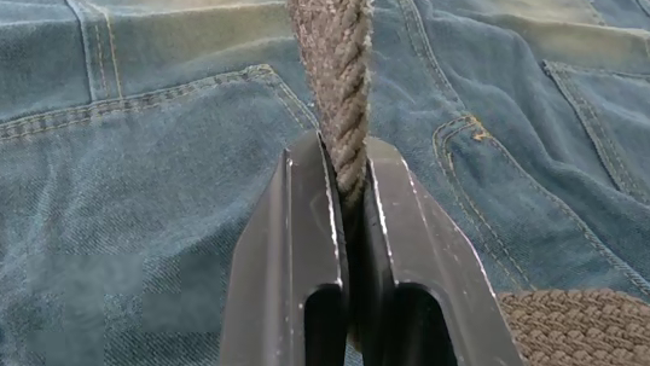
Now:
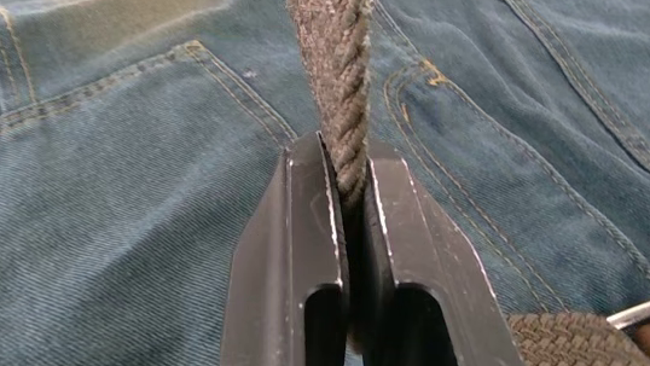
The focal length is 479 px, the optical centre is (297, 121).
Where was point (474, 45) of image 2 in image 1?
[519, 110]
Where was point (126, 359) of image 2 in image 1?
[187, 336]
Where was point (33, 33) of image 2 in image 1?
[126, 33]
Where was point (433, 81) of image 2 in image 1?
[477, 136]
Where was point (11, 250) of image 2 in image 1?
[94, 222]
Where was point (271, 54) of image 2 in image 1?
hidden
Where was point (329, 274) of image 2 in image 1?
on the gripper
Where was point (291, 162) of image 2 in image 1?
on the gripper
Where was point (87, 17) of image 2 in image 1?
[173, 28]
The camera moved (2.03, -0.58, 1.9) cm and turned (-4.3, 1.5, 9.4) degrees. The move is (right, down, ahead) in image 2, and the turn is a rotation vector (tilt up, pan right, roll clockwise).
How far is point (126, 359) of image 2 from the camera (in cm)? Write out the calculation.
In image 1: (187, 336)
Lens distortion: small
Without the rotation = (187, 336) rotated by (4.3, -1.5, -9.4) degrees = (210, 311)
Shift in x = 210 - 126 = 84 px
Pixels from centre = 210 - 297 = -87 px
Depth = (focal length × move right - pixels from centre × move ahead) / shift = (479 × 2.03 - (-87) × 1.9) / 84 = (972.37 - (-165.3)) / 84 = 1137.67 / 84 = 13.5 cm
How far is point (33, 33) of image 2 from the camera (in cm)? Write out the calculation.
In image 1: (126, 33)
Lens distortion: small
Without the rotation = (126, 33) rotated by (4.3, -1.5, -9.4) degrees = (94, 25)
Shift in x = 94 - 33 = 61 px
Pixels from centre = 94 - 297 = -203 px
Depth = (focal length × move right - pixels from centre × move ahead) / shift = (479 × 2.03 - (-203) × 1.9) / 61 = (972.37 - (-385.7)) / 61 = 1358.07 / 61 = 22.3 cm
